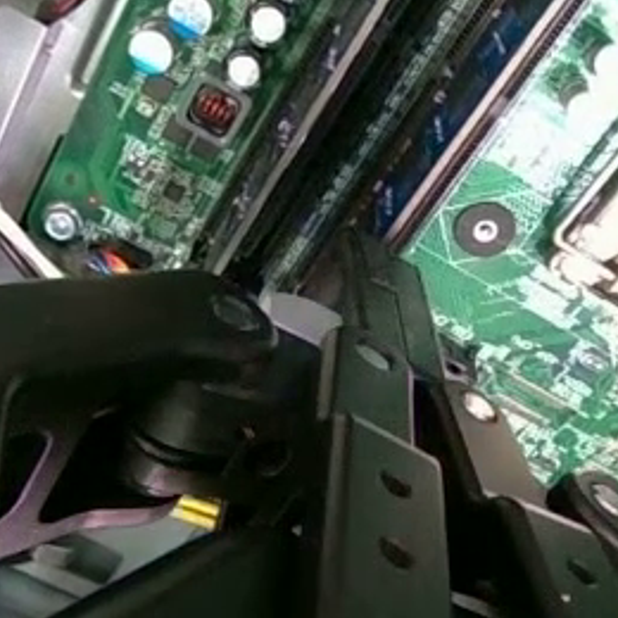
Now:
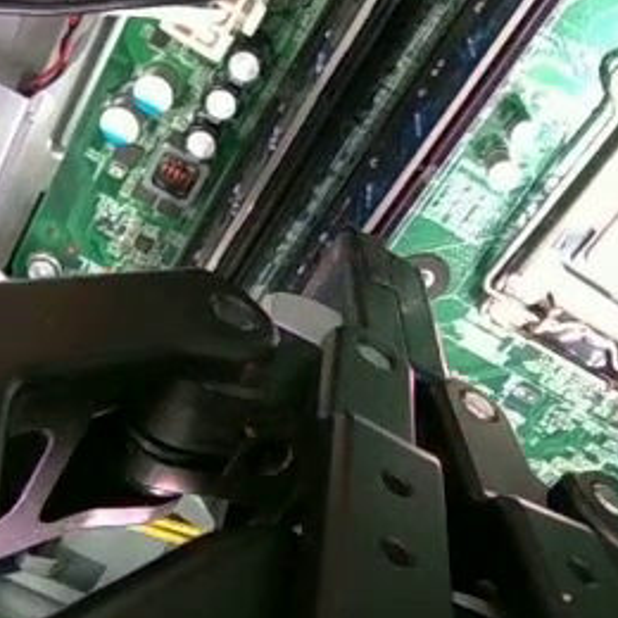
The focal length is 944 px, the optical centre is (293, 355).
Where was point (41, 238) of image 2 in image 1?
[60, 187]
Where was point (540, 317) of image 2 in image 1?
[616, 273]
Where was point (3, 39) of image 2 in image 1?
out of view
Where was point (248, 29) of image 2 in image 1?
out of view
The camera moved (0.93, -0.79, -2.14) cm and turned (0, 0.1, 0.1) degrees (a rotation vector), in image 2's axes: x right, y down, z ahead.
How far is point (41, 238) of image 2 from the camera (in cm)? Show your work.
Same point in image 1: (60, 187)
Lens distortion: small
With the camera's turn undone = (60, 187) rotated by (0, -0.1, -0.1) degrees = (58, 187)
Shift in y = 187 - 238 = -51 px
Pixels from centre = 187 - 355 = -168 px
Depth = (focal length * move down - pixels from centre * move ahead) / shift = (944 * (-0.79) - (-168) * (-2.14)) / (-51) = (-745.76 - 359.52) / (-51) = -1105.28 / (-51) = 21.7 cm
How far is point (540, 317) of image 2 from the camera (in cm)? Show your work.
Same point in image 1: (616, 273)
Lens distortion: small
With the camera's turn undone = (616, 273) rotated by (0, -0.1, -0.1) degrees = (614, 272)
Shift in x = 614 - 540 = 74 px
Pixels from centre = 614 - 293 = 321 px
Depth = (focal length * move right - pixels from centre * move ahead) / shift = (944 * 0.93 - 321 * (-2.14)) / 74 = (877.92 - (-686.94)) / 74 = 1564.86 / 74 = 21.1 cm
